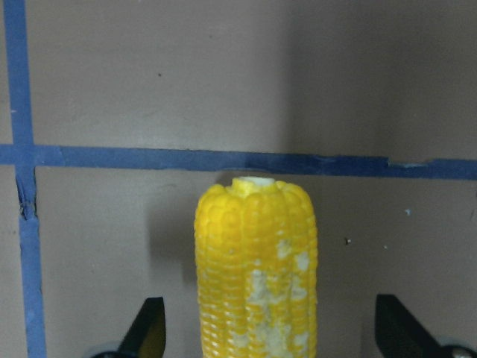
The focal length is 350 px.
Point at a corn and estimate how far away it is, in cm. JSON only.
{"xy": [256, 224], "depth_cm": 12.6}
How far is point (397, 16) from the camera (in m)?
0.157
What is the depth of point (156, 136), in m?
0.165
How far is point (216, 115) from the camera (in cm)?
16.3
